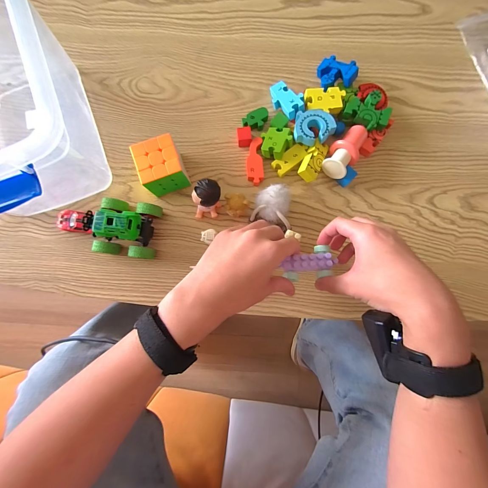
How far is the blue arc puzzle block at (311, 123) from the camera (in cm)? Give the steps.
Edges: (293, 128), (336, 128)
Actual size ≈ 6.0 cm
Apparent size = 336 − 293 = 43 px
Focal length ≈ 250 px
Distance from the camera = focal length × actual size / apparent size = 250 × 6.0 / 43 = 34.9 cm
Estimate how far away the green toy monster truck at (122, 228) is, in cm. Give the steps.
Edges: (91, 224), (153, 233)
Actual size ≈ 8.5 cm
Apparent size = √((153 − 91)² + (233 − 224)²) = 63 px
Distance from the camera = focal length × actual size / apparent size = 250 × 8.5 / 63 = 33.7 cm
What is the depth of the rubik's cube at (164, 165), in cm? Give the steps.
Edges: (149, 138), (169, 193)
Actual size ≈ 8.2 cm
Apparent size = √((169 − 149)² + (193 − 138)²) = 59 px
Distance from the camera = focal length × actual size / apparent size = 250 × 8.2 / 59 = 34.7 cm
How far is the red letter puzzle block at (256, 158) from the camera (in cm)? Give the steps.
Edges: (254, 137), (256, 185)
Actual size ≈ 7.2 cm
Apparent size = √((256 − 254)² + (185 − 137)²) = 48 px
Distance from the camera = focal length × actual size / apparent size = 250 × 7.2 / 48 = 37.5 cm
